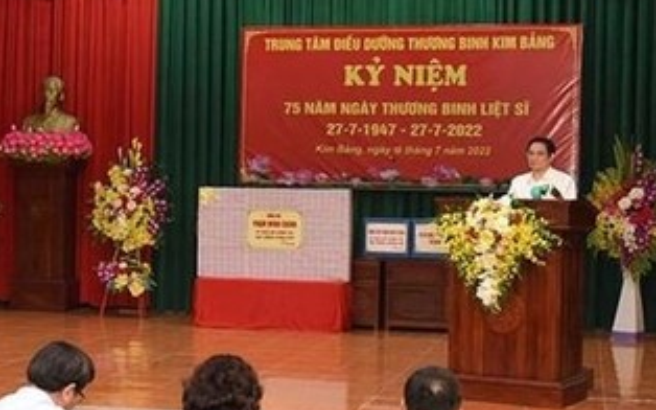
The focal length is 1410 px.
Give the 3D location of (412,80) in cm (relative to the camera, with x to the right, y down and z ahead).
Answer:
(68, -100, 1150)

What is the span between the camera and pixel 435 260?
10.9m

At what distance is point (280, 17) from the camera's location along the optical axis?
38.9 feet

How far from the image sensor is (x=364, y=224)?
37.3 feet

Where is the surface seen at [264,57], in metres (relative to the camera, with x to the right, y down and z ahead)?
(-0.53, -1.22, 11.79)

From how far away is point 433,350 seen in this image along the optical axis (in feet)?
31.1

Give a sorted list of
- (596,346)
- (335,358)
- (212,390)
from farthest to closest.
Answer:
(596,346)
(335,358)
(212,390)

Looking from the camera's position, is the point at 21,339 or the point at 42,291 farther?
the point at 42,291

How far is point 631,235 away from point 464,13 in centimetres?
230

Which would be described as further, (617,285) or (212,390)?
(617,285)

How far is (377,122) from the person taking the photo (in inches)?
454

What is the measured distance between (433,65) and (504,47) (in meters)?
0.59

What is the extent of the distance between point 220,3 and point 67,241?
2.39 m

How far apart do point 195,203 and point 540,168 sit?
16.2 feet

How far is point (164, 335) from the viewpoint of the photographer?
991 cm

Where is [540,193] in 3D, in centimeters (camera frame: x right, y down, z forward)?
(110, -6, 738)

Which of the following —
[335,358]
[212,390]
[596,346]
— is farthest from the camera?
[596,346]

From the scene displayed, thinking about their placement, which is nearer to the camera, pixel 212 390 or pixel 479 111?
pixel 212 390

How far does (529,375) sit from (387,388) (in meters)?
0.96

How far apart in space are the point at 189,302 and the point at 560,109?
11.5 ft

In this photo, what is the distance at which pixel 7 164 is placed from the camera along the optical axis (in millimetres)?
12311

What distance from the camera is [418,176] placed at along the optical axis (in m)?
11.4

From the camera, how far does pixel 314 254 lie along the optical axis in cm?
1048
